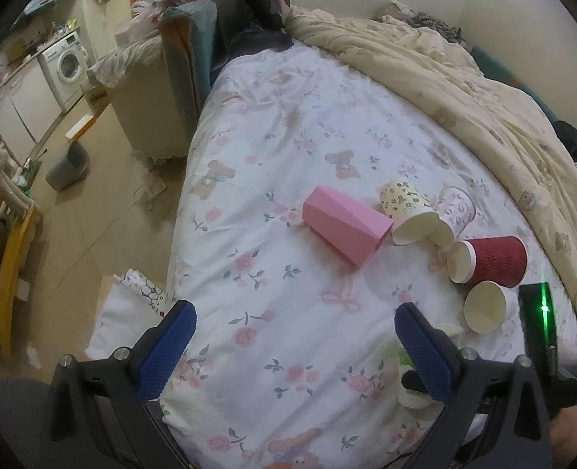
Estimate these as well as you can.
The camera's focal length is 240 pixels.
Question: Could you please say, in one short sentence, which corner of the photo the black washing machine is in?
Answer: The washing machine is in the top left corner, but it is white rather than black.

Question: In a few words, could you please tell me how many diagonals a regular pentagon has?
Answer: Five diagonals.

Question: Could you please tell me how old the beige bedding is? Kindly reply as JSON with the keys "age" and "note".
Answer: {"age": null, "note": "Sorry, the age of the bedding can't be told from the photo."}

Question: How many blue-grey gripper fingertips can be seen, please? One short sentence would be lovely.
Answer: Two blue-grey gripper fingertips can be seen.

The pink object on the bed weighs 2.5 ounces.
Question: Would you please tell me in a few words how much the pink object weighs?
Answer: It weighs 2.5 ounces.

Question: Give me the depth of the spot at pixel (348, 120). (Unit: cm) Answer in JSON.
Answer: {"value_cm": 41.0}

